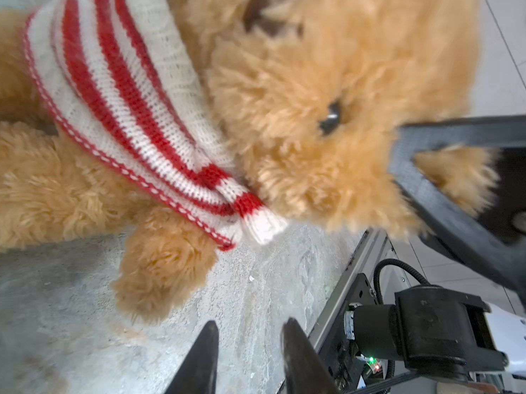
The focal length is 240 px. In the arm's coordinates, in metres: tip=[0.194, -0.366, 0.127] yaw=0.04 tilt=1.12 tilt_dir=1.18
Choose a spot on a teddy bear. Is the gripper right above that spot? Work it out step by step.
Teddy bear: pixel (265, 73)
Spot straight below the gripper: (138, 333)
Offset right in the picture ≈ -0.035 m (measured parallel to the ground, though from here the point appears right of the landing spot)
Offset up in the picture ≈ 0.064 m
Picture right, in the arm's axes = (cos(yaw), sin(yaw)) = (cos(0.04), sin(0.04)) = (0.999, 0.040)
Picture up, in the arm's axes = (-sin(yaw), cos(yaw)) = (-0.040, 0.999)
Move = offset right * picture right + offset up * picture up = -0.035 * (0.999, 0.040) + 0.064 * (-0.040, 0.999) = (-0.038, 0.063) m
Target = tip + move = (0.194, -0.366) + (-0.038, 0.063) = (0.156, -0.303) m
Length of the move = sqrt((-0.038)^2 + 0.063^2) = 0.074 m
Lined up (within 0.02 m)? 0.074 >= 0.02, so no
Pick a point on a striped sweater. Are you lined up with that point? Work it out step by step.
Striped sweater: pixel (110, 63)
Spot straight below the gripper: (138, 333)
Offset right in the picture ≈ -0.072 m
Offset up in the picture ≈ 0.082 m
Picture right, in the arm's axes = (cos(yaw), sin(yaw)) = (cos(0.04), sin(0.04)) = (0.999, 0.040)
Picture up, in the arm's axes = (-sin(yaw), cos(yaw)) = (-0.040, 0.999)
Move = offset right * picture right + offset up * picture up = -0.072 * (0.999, 0.040) + 0.082 * (-0.040, 0.999) = (-0.075, 0.079) m
Target = tip + move = (0.194, -0.366) + (-0.075, 0.079) = (0.119, -0.287) m
Length of the move = sqrt((-0.075)^2 + 0.079^2) = 0.109 m
Lined up (within 0.02 m)? 0.109 >= 0.02, so no
